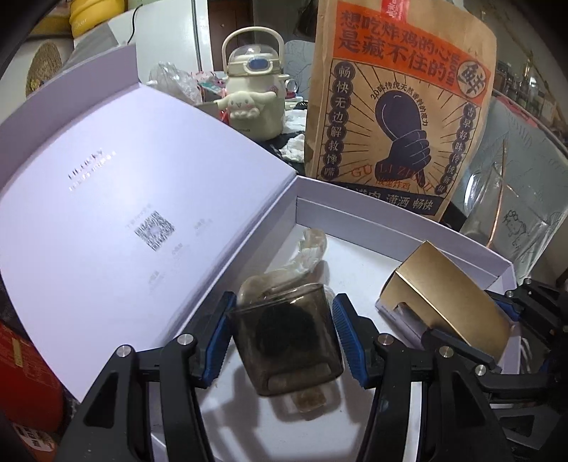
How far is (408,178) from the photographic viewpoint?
0.17 metres

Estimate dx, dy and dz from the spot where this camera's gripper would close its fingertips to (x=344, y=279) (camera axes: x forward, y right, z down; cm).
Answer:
(4.4, 5.1, -0.3)

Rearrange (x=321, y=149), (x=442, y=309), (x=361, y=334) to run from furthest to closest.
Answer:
1. (x=321, y=149)
2. (x=442, y=309)
3. (x=361, y=334)

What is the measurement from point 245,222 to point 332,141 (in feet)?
0.30

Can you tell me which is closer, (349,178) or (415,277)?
(415,277)

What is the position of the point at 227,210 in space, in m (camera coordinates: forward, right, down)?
(0.133, -0.035, -0.019)

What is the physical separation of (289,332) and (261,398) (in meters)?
0.08

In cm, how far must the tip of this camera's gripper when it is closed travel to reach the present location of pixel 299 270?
2.4

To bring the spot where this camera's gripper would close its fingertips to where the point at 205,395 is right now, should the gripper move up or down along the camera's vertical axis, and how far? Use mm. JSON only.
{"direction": "down", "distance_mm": 72}

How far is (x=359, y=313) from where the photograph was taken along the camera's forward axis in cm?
15.5

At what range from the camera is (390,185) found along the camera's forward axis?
0.568ft

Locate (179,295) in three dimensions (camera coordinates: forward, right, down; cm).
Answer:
(10.1, -5.4, 2.8)

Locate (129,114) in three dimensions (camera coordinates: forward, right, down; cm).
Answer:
(13.5, -13.8, -11.3)

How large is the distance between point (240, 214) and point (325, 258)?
8.9 centimetres

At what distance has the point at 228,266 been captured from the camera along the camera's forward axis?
12.1cm

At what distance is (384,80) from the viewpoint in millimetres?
109

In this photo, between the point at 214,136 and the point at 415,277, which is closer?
the point at 415,277

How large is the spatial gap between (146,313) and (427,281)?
0.16 m

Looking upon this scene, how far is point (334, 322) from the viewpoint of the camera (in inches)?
4.06

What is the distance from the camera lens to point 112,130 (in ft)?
0.40

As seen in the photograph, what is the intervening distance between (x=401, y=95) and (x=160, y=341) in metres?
0.21

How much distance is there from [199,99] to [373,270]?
0.30 meters

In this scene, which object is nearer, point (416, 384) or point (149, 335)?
point (149, 335)

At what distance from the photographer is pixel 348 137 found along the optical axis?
0.15 m

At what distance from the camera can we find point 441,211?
18.9cm

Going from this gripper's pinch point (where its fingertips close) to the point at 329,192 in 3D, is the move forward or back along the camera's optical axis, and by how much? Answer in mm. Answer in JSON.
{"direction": "forward", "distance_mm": 41}

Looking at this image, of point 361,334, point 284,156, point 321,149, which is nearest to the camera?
point 361,334
